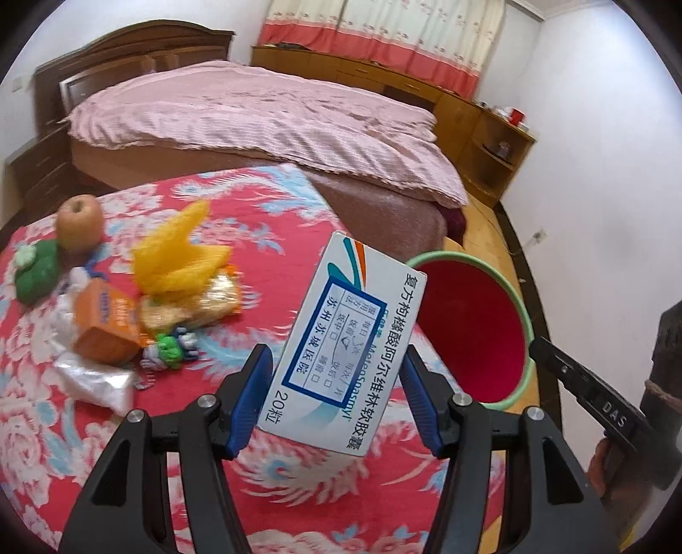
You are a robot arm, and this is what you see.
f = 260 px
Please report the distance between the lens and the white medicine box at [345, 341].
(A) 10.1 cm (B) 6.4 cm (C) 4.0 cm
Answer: A
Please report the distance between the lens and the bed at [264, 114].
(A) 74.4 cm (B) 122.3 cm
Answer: A
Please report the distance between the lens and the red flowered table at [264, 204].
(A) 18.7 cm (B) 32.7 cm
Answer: B
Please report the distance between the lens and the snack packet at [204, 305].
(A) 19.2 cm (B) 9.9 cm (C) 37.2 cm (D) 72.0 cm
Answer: A
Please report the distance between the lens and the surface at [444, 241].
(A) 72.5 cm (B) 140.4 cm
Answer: A
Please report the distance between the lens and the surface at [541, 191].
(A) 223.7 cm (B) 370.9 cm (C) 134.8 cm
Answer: C
